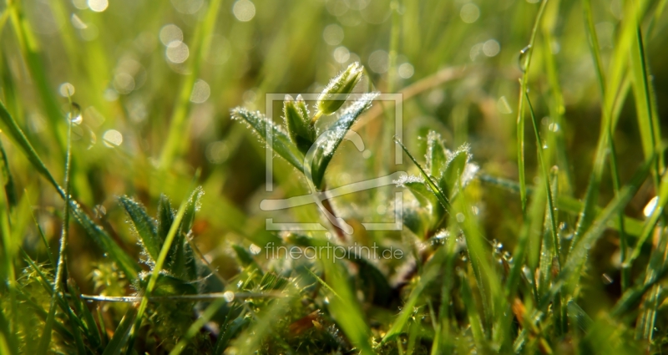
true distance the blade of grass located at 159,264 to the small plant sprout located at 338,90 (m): 0.03
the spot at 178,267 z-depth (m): 0.08
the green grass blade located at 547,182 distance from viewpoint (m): 0.08
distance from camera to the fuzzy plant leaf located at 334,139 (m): 0.08
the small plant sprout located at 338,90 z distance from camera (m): 0.08
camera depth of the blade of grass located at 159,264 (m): 0.07
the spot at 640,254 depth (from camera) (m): 0.09
